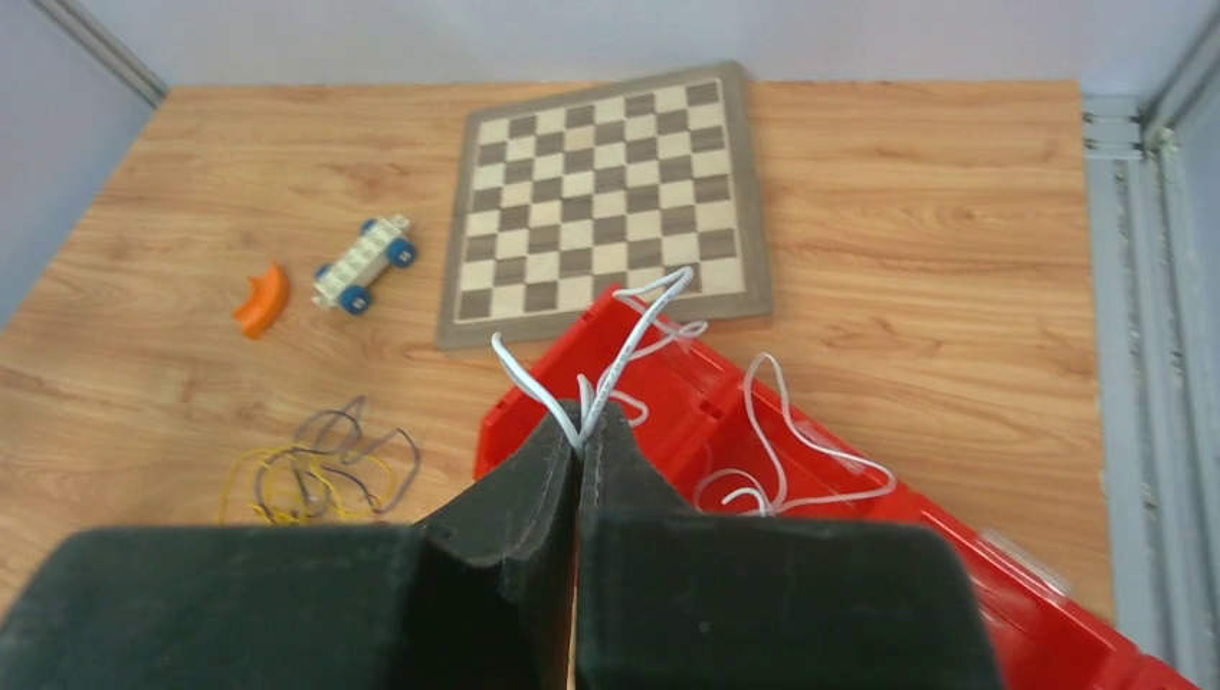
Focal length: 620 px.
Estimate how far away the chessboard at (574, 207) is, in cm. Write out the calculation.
Physical size ≈ 28.6 cm
Edges: (453, 221), (756, 187)
Size in pixels = sqrt((756 - 453)^2 + (221 - 187)^2) = 305 px
Depth = focal length * physical size / size in pixels = 620 * 28.6 / 305 = 58.1 cm
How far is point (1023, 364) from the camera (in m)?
0.443
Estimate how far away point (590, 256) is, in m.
0.543
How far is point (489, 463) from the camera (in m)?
0.456
